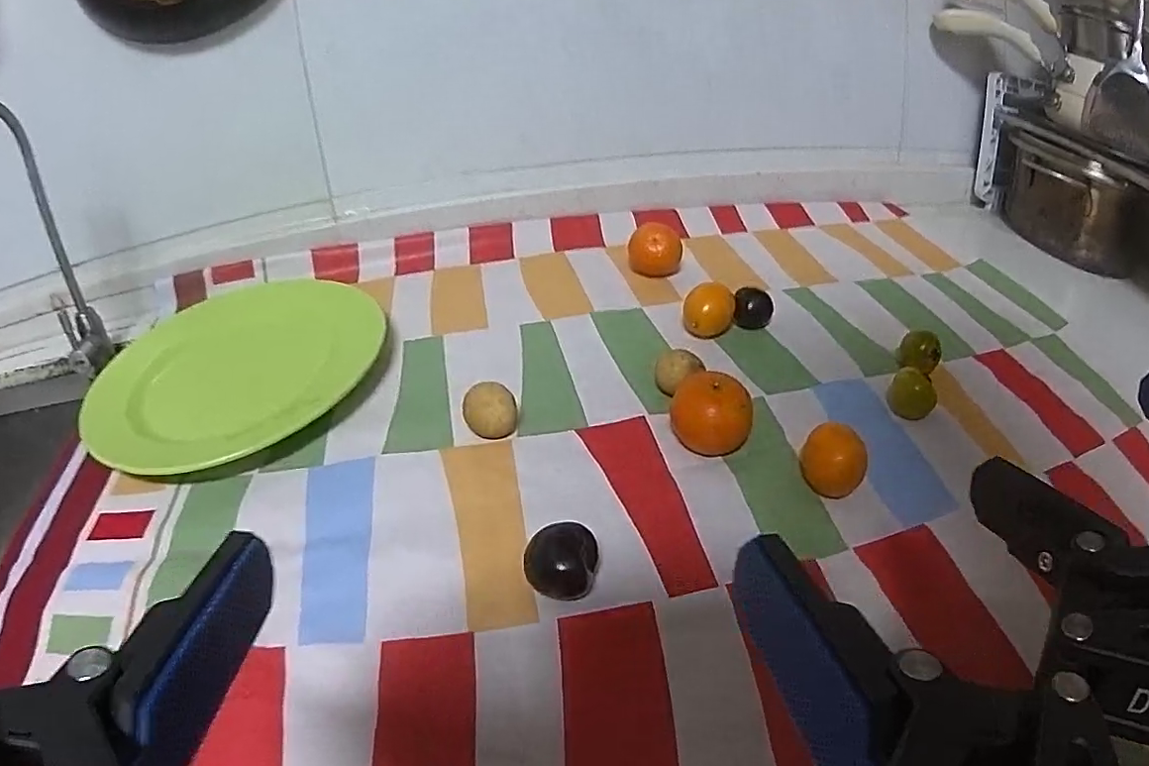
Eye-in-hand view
Q: Which of the two, the orange fruit @ (710, 406) or the green plate, is further from the camera?
A: green plate
Q: Looking at this photo, what's the depth of the tan round fruit @ (490, 410)? Use inches. Number only.
A: 11.8
Q: How wide is the dark round fruit @ (562, 554), for grasping purposes? Use inches. Number only.
A: 1.1
